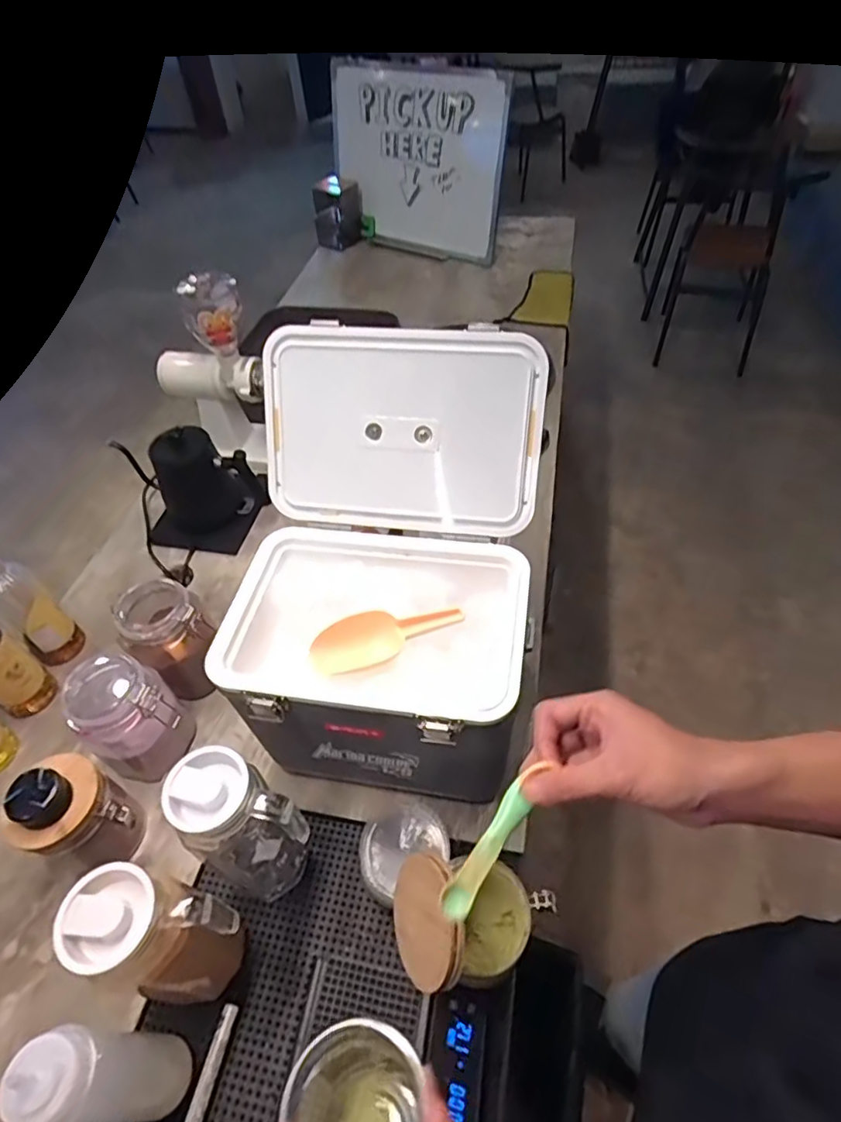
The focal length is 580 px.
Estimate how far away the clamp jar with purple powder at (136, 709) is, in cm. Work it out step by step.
Opposite edges: (75, 667), (177, 762)
Physical size ~ 17.9 cm
Apparent size = sqrt((177 - 75)**2 + (762 - 667)**2) = 139 px
Depth = focal length * physical size / apparent size = 580 * 17.9 / 139 = 74.7 cm
